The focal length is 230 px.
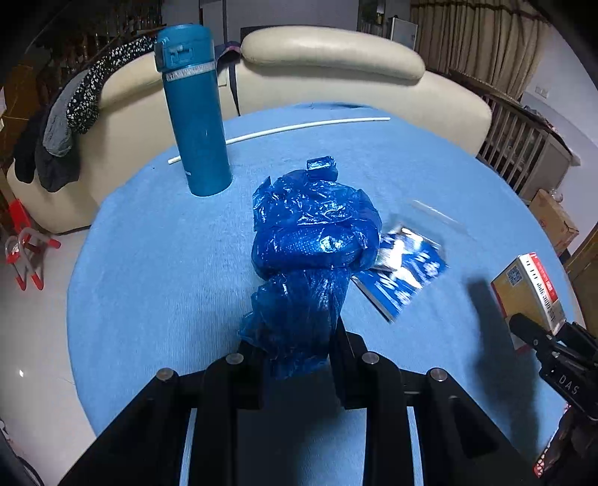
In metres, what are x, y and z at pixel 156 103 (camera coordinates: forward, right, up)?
(0.524, -0.470, 0.507)

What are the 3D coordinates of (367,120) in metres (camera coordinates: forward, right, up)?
(0.474, 0.172, 0.334)

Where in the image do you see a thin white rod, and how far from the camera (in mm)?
(284, 129), 395 mm

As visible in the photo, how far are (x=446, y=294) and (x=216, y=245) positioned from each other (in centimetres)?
23.0

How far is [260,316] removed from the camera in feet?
0.279

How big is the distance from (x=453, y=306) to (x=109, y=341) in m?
0.318

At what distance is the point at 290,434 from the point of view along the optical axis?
4.51 inches

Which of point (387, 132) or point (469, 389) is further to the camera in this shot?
point (387, 132)

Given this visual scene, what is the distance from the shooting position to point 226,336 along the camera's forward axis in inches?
6.25

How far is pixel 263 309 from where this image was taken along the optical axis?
0.085 metres

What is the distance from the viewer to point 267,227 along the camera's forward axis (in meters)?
0.096

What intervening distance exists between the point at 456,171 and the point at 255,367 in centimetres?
47.7

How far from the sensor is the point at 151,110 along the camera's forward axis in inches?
21.19

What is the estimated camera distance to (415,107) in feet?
1.830

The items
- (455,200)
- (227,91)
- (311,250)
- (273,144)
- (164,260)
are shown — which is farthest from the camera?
(227,91)

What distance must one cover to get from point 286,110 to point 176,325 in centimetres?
54.4

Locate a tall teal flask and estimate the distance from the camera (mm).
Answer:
(194,112), 172 mm

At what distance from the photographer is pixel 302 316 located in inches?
3.33

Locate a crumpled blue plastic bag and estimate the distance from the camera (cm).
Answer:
(310, 239), 8.8 cm

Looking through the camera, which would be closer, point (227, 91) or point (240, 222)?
point (240, 222)
